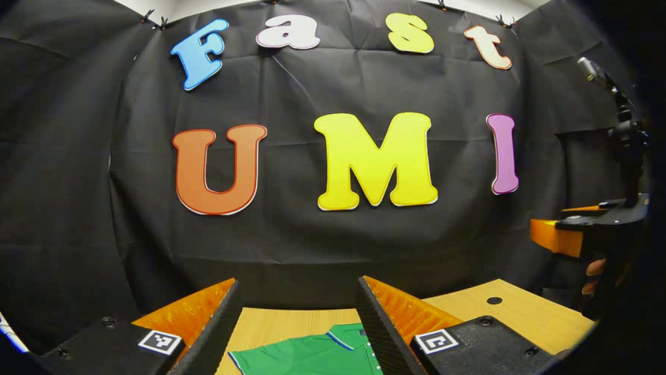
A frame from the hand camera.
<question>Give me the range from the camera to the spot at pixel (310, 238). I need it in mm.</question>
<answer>616</answer>
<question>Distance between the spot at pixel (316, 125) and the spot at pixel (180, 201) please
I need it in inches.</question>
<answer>18.9</answer>
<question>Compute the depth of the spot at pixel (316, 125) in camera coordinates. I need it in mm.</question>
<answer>661</answer>
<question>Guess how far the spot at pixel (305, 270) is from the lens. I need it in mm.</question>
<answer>606</answer>
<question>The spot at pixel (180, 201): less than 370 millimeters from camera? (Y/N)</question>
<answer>N</answer>
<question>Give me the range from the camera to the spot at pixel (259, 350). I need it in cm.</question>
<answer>37.5</answer>
